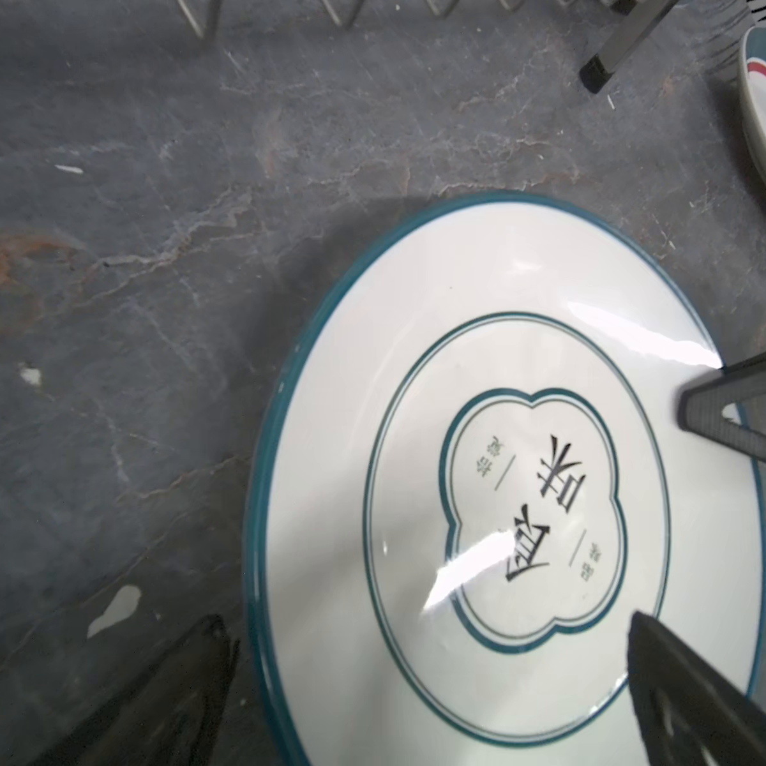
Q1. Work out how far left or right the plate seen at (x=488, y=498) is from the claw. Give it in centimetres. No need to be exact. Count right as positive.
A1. 2

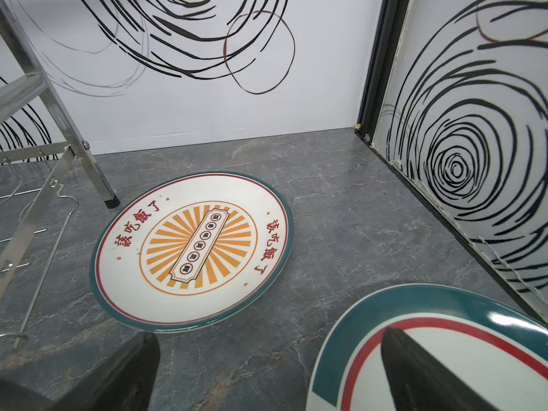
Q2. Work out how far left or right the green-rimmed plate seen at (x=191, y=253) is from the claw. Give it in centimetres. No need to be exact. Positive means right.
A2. -8

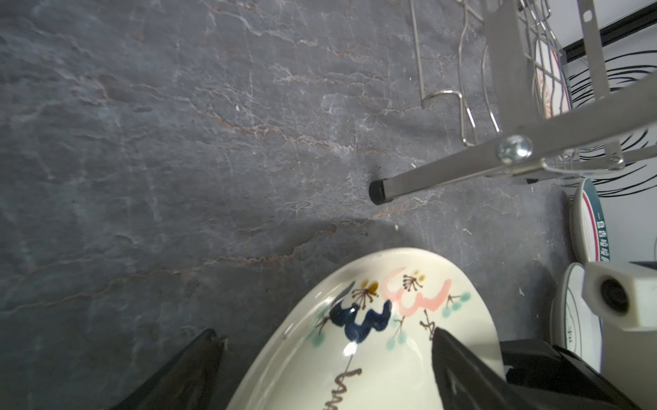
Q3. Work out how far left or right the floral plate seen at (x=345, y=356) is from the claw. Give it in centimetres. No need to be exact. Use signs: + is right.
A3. 1

